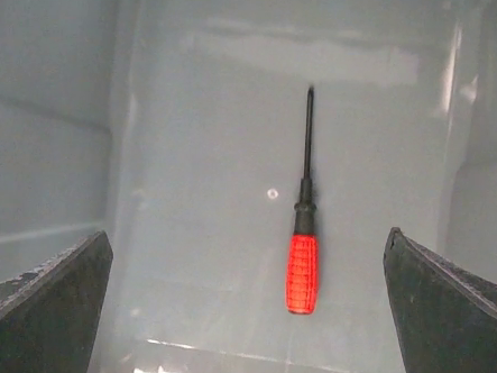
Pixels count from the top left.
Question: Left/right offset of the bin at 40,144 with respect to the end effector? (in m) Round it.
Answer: 0.12m left.

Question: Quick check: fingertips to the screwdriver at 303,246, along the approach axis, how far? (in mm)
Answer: 108mm.

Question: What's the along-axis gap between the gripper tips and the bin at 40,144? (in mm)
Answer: 116mm.

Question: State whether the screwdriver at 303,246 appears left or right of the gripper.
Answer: Right.

